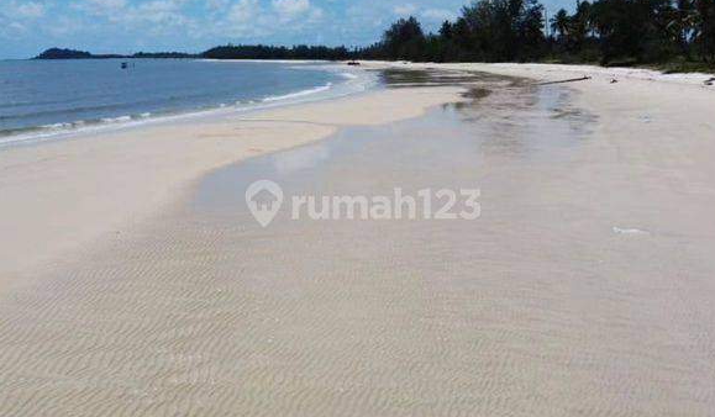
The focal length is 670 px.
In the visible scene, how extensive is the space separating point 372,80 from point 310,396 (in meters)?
55.9

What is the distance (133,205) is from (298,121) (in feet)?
42.2

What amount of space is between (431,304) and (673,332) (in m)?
1.82

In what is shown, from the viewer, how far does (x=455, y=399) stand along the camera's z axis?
4012mm

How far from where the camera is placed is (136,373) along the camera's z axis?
14.5 feet

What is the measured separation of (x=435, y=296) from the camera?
569 cm

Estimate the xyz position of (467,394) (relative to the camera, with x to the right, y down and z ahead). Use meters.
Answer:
(0.67, 1.13, 4.06)

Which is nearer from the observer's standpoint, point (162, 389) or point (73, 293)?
point (162, 389)

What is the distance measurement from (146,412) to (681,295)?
14.0 feet

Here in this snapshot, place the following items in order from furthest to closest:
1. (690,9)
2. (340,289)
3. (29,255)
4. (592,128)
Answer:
(690,9), (592,128), (29,255), (340,289)

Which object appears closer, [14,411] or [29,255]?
[14,411]

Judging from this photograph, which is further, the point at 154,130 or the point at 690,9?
the point at 690,9

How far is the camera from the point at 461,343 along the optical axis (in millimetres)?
4771

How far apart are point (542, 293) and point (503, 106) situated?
67.5ft

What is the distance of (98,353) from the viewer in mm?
4722

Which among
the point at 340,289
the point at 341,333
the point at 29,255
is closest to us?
the point at 341,333

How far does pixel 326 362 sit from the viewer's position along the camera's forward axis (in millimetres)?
4521

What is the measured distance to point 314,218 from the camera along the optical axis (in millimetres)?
8428

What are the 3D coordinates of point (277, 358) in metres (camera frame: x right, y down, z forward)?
(-0.55, 1.02, 4.59)

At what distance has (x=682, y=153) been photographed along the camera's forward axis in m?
12.6

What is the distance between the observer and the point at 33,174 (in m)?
12.4

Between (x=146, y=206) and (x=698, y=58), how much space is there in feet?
182

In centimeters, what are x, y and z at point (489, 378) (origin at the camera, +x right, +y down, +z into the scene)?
(84, 108, 426)
